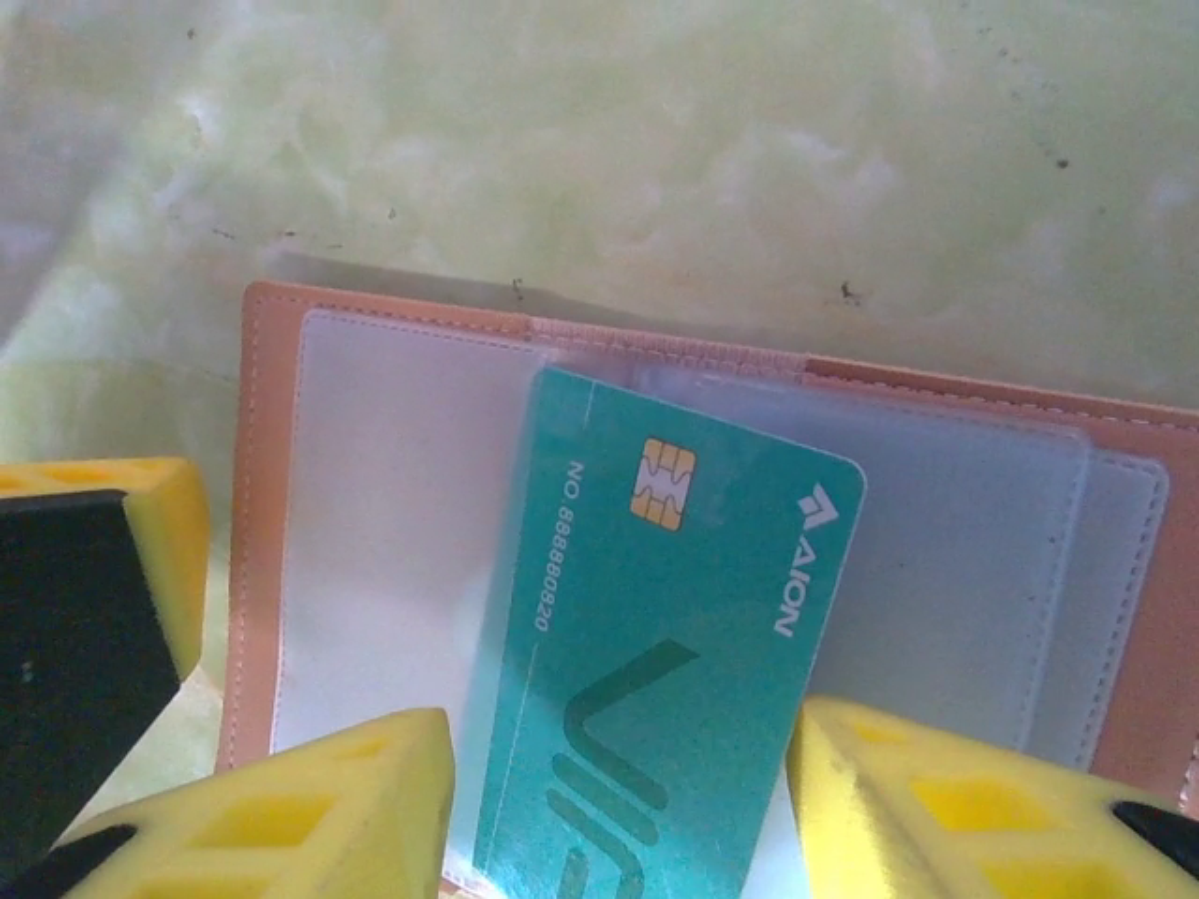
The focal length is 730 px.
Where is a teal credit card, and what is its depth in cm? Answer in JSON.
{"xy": [667, 575], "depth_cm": 9.4}
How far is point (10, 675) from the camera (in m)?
0.095
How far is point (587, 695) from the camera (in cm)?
10.1
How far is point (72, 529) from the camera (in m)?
0.100
